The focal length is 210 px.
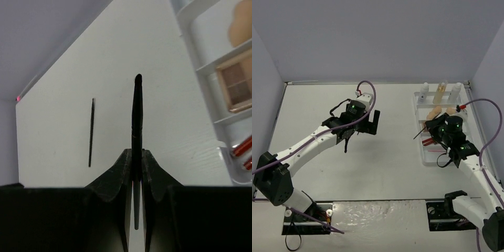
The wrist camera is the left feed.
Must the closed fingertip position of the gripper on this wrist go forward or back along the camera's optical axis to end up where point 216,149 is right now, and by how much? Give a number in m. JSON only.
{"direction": "forward", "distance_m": 0.141}

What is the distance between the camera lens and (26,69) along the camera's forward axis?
0.747m

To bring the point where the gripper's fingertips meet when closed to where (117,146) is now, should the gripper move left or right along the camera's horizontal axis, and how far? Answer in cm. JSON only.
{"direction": "left", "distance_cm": 2.4}

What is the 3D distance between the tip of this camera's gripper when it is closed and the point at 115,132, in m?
0.294

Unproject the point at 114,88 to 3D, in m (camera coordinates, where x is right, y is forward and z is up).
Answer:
(-0.024, 0.456, 0.083)

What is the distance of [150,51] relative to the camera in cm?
39.3

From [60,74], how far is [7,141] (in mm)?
411

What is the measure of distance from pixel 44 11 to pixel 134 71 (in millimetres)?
316

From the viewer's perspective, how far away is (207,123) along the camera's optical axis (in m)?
0.302

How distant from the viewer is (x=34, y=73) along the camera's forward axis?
77.2cm

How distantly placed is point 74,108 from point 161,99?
0.926 ft

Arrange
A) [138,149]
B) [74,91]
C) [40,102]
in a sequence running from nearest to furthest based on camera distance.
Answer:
[138,149] → [74,91] → [40,102]

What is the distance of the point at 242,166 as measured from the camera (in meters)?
0.255

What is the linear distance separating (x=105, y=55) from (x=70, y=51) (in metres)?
0.174

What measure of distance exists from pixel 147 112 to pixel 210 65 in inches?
5.69

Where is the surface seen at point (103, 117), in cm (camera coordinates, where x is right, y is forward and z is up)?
(-5.1, 47.5, 2.0)

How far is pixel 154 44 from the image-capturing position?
388 millimetres

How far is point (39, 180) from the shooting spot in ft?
2.204

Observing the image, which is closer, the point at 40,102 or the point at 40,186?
the point at 40,186

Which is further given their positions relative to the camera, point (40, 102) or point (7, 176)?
point (7, 176)

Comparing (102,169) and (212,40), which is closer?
(212,40)

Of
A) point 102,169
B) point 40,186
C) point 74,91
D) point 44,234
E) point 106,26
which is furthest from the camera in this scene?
point 40,186

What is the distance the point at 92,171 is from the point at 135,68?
0.251m

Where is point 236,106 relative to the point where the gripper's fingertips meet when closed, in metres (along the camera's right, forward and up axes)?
(0.132, 0.104, 0.045)

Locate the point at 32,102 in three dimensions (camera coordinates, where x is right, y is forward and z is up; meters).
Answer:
(-0.339, 0.769, 0.087)

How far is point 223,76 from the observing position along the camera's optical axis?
267mm

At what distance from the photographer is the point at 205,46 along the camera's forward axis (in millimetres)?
310
